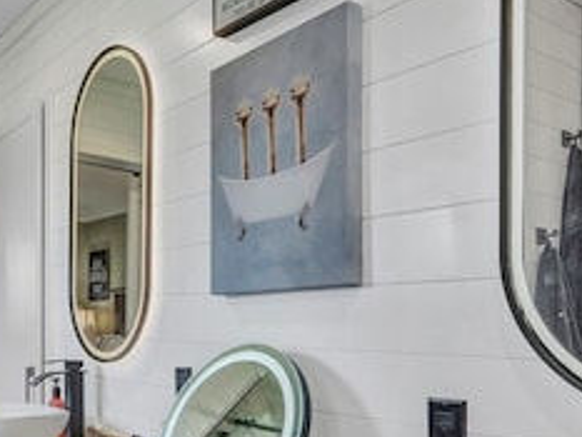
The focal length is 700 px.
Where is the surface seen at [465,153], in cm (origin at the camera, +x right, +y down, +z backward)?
(30, -10, -129)

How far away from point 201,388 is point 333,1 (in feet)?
3.01

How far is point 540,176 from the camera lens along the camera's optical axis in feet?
3.95

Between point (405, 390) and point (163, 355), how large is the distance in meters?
0.86

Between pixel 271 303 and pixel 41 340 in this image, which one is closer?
pixel 271 303

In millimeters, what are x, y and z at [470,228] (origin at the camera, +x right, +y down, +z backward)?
(304, 26, -1272)

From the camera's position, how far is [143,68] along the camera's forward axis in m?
2.15

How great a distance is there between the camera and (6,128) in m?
2.99

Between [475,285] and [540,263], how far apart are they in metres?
0.12

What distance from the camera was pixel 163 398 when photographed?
1932 mm

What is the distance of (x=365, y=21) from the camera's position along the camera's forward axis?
4.98 ft

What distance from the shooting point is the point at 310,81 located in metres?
1.59

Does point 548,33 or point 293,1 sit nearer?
point 548,33

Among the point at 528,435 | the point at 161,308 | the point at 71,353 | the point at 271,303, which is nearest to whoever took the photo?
the point at 528,435

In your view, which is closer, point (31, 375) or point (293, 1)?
point (293, 1)

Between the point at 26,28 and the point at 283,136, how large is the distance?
1.72m

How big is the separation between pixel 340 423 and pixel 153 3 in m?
1.38

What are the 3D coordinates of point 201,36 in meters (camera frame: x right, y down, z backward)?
(-0.25, -0.48, -1.96)

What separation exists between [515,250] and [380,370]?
1.16 feet

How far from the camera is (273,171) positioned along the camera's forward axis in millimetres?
1641

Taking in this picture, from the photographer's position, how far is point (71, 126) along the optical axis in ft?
8.21

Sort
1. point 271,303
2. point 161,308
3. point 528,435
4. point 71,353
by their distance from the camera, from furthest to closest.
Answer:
point 71,353 > point 161,308 > point 271,303 > point 528,435

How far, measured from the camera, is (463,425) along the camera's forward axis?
1.23 m
